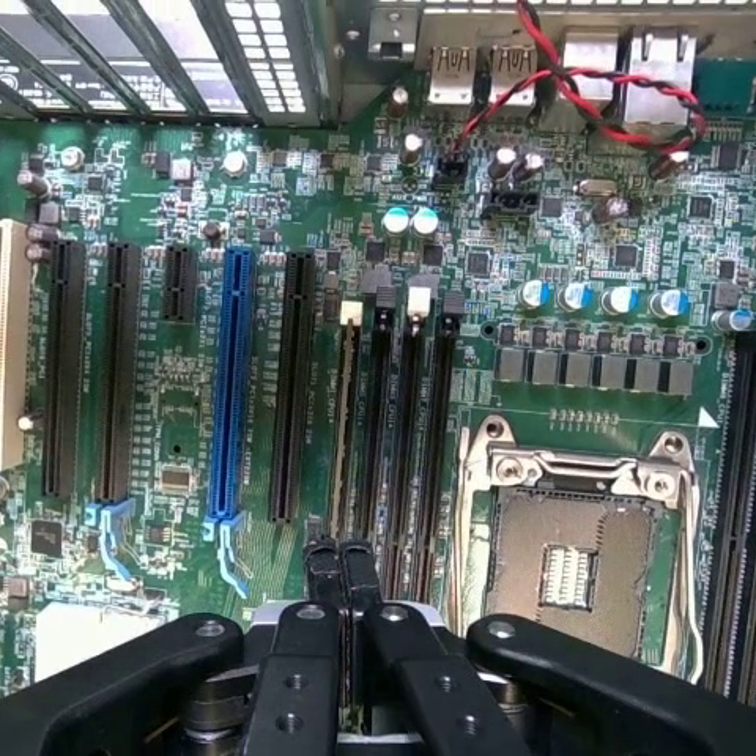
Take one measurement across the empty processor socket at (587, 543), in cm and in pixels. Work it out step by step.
Actual span ≈ 7.4 cm
Edge pixels: (459, 532), (689, 553)
Span in pixels = √((689 − 459)² + (553 − 532)²) = 231 px
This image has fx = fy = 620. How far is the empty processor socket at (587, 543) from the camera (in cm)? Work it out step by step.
Distance from the camera = focal length × actual span / span in pixels = 620 × 7.4 / 231 = 19.9 cm
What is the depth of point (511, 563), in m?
0.204
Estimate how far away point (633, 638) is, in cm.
20.1
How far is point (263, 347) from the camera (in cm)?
21.3
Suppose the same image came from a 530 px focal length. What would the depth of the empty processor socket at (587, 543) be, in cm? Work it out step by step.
Distance from the camera = focal length × actual span / span in pixels = 530 × 7.4 / 231 = 17.0 cm
